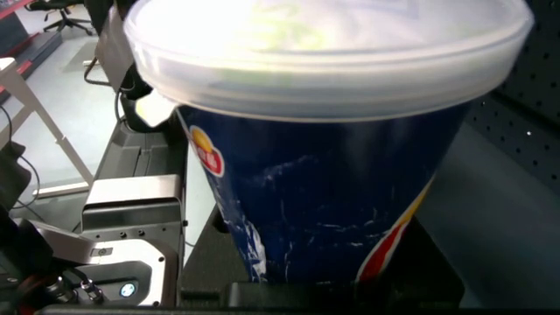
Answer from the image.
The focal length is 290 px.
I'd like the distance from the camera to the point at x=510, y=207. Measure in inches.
11.8
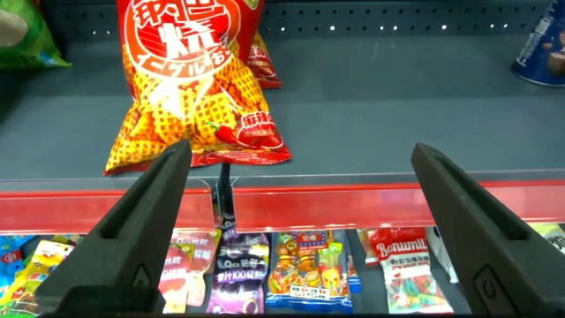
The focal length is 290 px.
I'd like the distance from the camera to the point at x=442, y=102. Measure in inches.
11.4
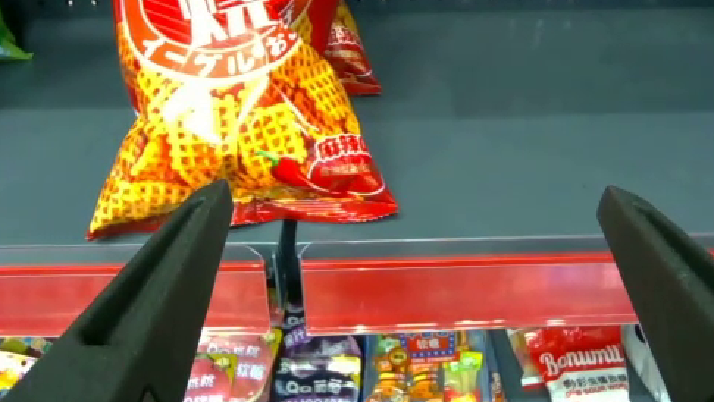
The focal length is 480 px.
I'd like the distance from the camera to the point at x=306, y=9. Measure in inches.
8.4
